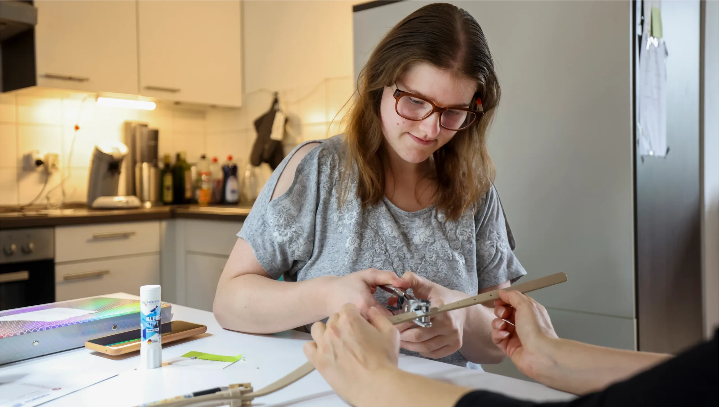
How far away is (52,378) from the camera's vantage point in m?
0.81

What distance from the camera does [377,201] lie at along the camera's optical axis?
3.86ft

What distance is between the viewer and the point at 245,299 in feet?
3.32

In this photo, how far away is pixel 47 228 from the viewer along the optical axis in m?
2.19

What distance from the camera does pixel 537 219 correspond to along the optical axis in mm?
1715

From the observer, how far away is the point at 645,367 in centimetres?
69

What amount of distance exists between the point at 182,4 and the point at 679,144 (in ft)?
7.98

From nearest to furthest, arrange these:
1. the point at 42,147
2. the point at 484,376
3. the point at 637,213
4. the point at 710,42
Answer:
the point at 484,376, the point at 637,213, the point at 710,42, the point at 42,147

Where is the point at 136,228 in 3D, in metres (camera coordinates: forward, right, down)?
(2.54, -1.02, 0.11)

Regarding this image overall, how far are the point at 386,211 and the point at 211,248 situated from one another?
1.66 meters

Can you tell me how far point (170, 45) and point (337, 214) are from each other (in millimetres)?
2121

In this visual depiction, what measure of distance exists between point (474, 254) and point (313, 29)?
6.60 ft

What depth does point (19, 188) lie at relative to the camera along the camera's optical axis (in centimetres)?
263

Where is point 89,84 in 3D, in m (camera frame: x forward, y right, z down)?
(2.55, -1.25, -0.55)

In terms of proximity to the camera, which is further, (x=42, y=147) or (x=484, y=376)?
(x=42, y=147)

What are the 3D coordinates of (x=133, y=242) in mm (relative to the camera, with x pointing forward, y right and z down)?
(2531, -1039, 179)

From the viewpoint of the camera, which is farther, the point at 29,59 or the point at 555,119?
the point at 29,59

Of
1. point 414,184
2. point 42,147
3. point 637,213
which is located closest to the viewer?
point 414,184

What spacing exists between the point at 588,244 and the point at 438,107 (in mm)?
814

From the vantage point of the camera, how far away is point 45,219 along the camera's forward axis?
2168mm

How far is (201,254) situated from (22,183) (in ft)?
3.00

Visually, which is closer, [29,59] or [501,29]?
[501,29]

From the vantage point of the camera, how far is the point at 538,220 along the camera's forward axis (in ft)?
5.62
